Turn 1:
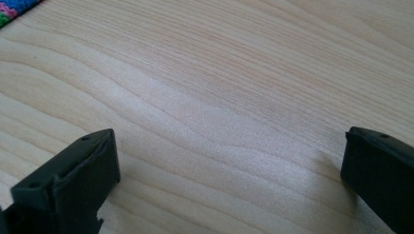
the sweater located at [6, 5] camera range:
14.1 cm.
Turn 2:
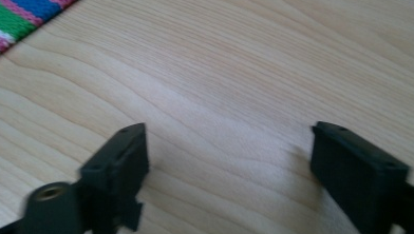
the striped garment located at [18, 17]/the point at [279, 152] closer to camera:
The point at [279, 152].
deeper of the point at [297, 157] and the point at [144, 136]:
The point at [297, 157].
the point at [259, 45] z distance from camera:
13.8 cm.
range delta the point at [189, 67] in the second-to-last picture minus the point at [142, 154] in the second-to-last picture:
2.2 cm.
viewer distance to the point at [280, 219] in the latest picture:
9.4 cm.
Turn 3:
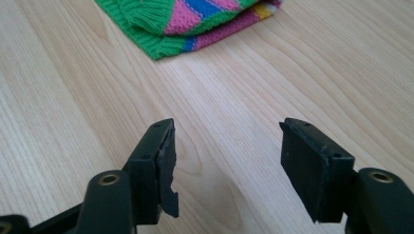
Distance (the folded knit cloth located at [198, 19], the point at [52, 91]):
10.7 cm.
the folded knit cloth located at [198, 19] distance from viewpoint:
16.4 cm.
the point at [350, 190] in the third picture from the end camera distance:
9.3 cm.
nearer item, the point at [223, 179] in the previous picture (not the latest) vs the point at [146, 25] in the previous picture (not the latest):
The point at [223, 179] in the previous picture (not the latest).
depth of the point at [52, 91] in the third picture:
14.5 cm.
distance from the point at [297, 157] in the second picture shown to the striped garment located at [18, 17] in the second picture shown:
18.5 cm.
